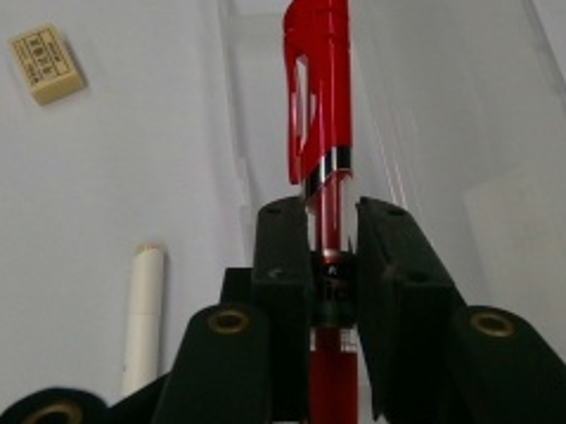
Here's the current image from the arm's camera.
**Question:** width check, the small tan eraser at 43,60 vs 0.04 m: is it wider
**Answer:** No

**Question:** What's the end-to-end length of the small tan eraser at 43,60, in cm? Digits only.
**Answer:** 3.5

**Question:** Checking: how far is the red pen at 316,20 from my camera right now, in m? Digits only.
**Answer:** 0.098

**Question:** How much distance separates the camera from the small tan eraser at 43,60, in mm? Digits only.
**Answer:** 236

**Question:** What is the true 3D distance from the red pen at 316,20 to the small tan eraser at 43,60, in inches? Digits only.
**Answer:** 7.2

